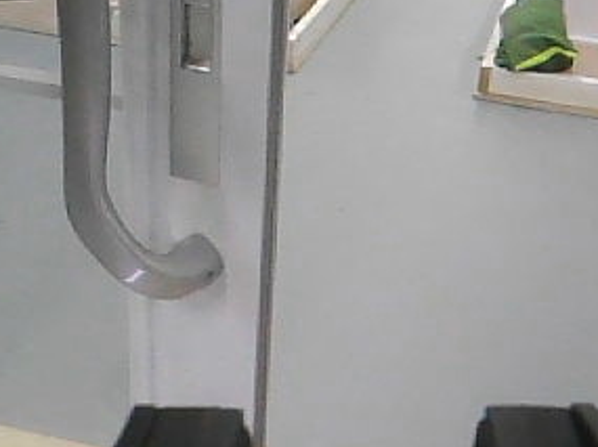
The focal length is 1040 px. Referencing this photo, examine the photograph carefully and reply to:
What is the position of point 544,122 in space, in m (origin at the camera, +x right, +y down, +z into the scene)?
(0.622, -0.256, 2.609)

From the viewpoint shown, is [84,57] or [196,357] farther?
[196,357]

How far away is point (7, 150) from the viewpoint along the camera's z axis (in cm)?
58.7

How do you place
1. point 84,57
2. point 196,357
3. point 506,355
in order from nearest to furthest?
point 84,57
point 196,357
point 506,355

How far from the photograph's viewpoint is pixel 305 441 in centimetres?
155.7

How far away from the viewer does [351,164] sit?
2.359 meters

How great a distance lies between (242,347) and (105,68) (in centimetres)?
18.1

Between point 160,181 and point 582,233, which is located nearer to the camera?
point 160,181

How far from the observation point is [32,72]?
1.828 feet

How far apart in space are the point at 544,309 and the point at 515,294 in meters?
0.064

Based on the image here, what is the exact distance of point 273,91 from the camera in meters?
0.518

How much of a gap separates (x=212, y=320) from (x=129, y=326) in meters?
0.057

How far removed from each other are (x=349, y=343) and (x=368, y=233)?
0.374 metres

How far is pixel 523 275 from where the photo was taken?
1989mm

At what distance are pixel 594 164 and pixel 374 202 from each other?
587 millimetres

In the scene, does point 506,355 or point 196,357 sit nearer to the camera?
point 196,357

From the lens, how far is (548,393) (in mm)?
1724

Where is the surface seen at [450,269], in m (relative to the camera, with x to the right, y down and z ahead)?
(0.290, 0.089, 1.997)

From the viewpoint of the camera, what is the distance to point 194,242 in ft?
1.806

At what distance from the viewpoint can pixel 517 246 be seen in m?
2.079

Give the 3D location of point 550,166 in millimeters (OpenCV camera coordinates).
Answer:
(587, -133, 2402)

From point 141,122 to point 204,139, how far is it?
1.27 inches

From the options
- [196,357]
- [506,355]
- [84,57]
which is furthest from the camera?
[506,355]
